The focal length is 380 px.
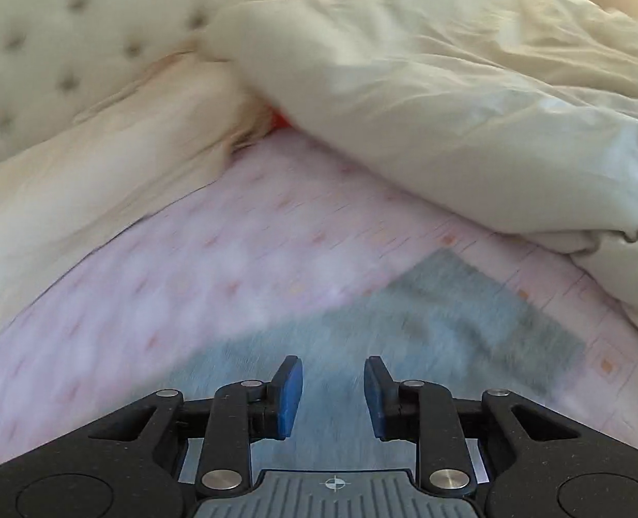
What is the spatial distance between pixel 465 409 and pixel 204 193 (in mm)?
403

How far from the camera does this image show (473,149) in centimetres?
25.6

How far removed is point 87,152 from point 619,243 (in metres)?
0.555

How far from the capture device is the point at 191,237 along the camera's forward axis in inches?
14.52

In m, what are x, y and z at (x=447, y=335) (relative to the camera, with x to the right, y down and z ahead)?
(0.077, 0.046, 0.219)

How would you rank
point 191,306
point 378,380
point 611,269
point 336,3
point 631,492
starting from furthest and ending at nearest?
1. point 336,3
2. point 191,306
3. point 611,269
4. point 378,380
5. point 631,492

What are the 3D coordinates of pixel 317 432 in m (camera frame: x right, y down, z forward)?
(-0.001, 0.093, 0.192)

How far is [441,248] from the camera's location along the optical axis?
0.276m

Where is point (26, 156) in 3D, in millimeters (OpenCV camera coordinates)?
(-491, -176, 492)

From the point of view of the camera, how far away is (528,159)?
0.742 ft

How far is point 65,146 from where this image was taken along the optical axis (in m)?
0.452

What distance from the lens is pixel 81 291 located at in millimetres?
352

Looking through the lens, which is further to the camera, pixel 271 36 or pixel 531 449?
pixel 271 36

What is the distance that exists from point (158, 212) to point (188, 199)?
0.040 metres

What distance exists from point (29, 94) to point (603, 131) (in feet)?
2.966

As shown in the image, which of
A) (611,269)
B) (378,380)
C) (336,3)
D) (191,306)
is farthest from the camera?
(336,3)

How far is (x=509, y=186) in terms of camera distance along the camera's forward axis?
0.807 ft

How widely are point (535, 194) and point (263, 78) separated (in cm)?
35.3

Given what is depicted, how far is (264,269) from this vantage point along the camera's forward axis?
12.05 inches

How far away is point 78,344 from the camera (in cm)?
29.3

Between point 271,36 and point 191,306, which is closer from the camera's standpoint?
point 191,306

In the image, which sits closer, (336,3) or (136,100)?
(336,3)

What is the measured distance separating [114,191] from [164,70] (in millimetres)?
318
